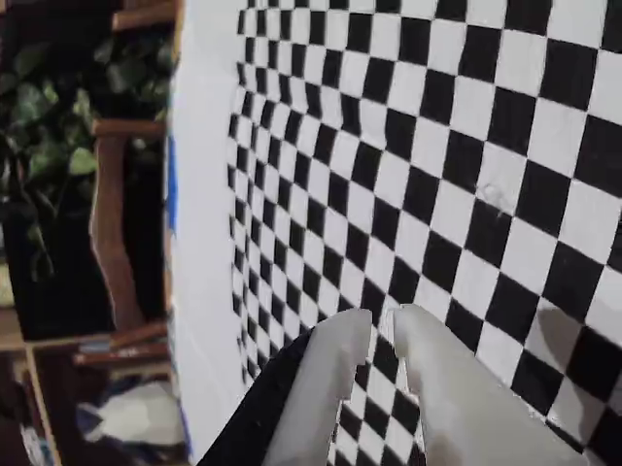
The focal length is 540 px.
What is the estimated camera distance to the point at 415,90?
0.685 feet

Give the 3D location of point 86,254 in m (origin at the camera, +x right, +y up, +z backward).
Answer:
(-0.564, -0.056, -1.014)

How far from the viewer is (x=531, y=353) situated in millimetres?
167

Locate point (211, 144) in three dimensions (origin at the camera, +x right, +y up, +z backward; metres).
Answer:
(-0.121, 0.074, -0.450)

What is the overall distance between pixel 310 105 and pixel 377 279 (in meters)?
0.107

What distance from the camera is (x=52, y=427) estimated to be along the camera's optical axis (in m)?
1.201

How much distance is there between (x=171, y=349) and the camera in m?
0.722

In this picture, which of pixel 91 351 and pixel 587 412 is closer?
pixel 587 412

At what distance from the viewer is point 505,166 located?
0.562 ft

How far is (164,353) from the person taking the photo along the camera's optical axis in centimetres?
130.0

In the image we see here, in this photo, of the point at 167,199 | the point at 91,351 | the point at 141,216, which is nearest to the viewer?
the point at 167,199

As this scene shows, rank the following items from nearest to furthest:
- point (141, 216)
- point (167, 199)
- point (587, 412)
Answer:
point (587, 412)
point (167, 199)
point (141, 216)

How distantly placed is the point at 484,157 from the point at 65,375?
56.85 inches

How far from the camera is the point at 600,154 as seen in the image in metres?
0.138

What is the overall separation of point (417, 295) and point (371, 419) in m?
0.085

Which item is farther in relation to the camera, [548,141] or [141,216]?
[141,216]

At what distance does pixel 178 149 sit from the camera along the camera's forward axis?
55.6 cm

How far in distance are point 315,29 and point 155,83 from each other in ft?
2.589

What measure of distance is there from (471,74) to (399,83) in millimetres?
44

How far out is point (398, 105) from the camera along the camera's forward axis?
21.9 centimetres

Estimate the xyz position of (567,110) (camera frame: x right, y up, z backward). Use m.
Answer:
(0.066, 0.036, -0.146)

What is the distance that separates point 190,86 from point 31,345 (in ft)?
3.431

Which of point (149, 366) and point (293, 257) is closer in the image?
point (293, 257)
